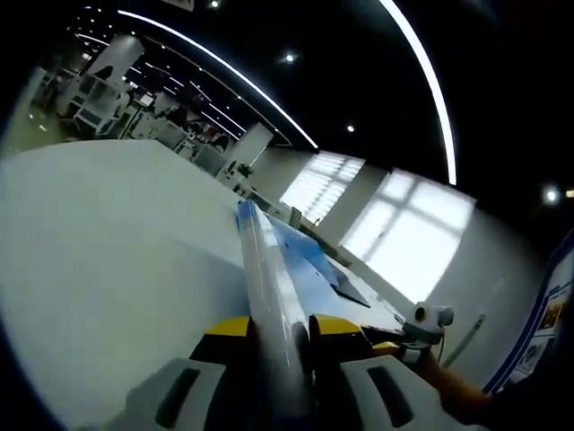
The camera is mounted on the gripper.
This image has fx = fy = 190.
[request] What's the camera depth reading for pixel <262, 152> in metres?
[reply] approx. 6.18 m
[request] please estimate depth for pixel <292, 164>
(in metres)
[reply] approx. 5.33 m
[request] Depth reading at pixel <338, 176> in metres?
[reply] approx. 3.85 m
